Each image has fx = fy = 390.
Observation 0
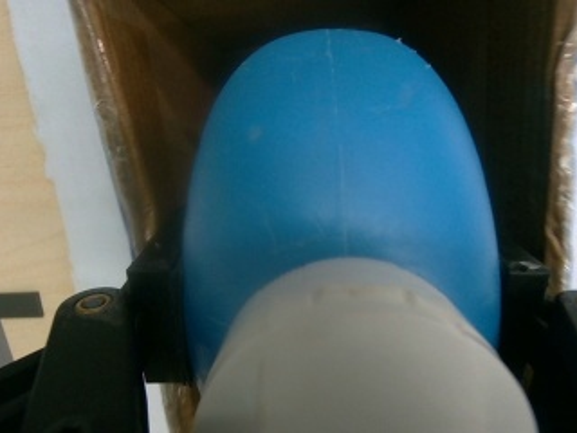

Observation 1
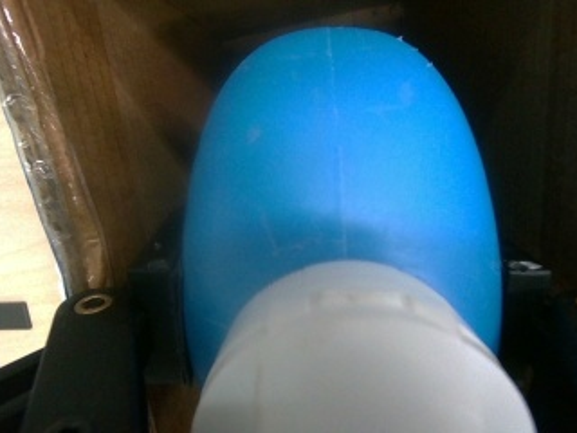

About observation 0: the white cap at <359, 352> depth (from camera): 53 mm.
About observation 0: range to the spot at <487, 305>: 76 mm.
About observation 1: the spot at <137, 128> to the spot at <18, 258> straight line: 240 mm.
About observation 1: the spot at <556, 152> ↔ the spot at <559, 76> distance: 15 mm.
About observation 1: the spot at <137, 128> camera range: 90 mm.
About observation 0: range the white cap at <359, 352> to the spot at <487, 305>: 37 mm.
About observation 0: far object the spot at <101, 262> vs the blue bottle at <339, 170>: The spot at <101, 262>.
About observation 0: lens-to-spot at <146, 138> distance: 95 mm.
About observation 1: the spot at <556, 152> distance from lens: 81 mm.
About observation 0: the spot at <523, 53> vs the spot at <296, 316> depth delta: 30 mm.
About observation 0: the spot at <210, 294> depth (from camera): 76 mm.
